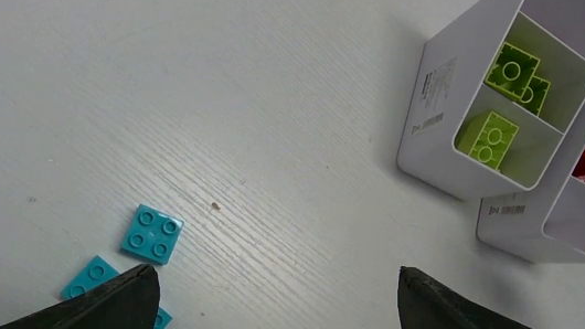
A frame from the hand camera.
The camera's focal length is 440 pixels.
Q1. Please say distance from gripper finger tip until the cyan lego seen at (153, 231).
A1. Around 16.4 centimetres

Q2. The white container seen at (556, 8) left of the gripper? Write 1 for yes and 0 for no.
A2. 0

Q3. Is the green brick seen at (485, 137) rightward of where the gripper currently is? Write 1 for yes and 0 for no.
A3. 1

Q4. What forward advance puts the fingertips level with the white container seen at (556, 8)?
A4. Around 27.9 centimetres

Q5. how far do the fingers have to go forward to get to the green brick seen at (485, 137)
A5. Around 19.9 centimetres

